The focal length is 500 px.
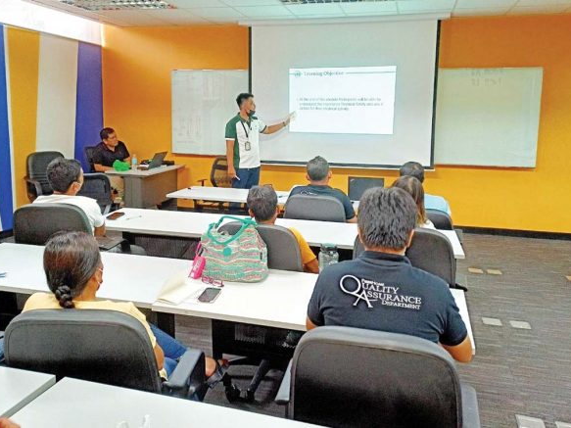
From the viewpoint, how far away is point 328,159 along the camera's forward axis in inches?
265

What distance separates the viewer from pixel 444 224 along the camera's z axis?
11.7ft

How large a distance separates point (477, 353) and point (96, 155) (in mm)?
5491

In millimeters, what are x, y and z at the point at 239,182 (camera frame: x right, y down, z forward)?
(-566, -385, 6142)

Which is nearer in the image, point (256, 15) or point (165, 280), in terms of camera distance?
point (165, 280)

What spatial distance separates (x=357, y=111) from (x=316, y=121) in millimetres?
567

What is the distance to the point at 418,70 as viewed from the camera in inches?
242

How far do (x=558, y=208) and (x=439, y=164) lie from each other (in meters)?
1.52

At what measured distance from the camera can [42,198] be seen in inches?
125

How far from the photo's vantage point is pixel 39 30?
6297 millimetres

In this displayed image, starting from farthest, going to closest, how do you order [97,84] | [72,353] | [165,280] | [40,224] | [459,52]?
[97,84], [459,52], [40,224], [165,280], [72,353]

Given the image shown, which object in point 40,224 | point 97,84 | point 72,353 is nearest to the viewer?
point 72,353

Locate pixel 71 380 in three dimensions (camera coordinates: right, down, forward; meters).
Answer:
(-0.63, 0.49, 1.47)

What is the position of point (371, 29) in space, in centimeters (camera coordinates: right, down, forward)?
(107, -229, 621)

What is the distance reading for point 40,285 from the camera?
92.7 inches

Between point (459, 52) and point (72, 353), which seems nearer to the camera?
point (72, 353)

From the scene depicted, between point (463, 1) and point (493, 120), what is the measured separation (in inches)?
61.0

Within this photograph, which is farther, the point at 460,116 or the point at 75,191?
the point at 460,116

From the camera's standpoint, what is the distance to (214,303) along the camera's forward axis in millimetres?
2165

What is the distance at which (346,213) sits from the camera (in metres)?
3.84

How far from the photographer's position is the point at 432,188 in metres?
6.50

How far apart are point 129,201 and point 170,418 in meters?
5.56

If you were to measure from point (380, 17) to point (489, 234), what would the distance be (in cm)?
304
